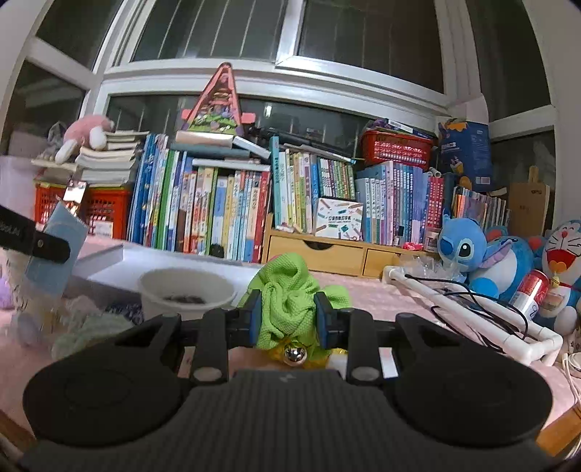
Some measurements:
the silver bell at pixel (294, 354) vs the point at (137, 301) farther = The point at (137, 301)
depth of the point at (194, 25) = 84.2 cm
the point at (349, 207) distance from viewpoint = 66.2 cm
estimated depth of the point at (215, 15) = 84.1 cm
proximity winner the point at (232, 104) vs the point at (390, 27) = The point at (232, 104)
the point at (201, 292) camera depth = 21.2 cm
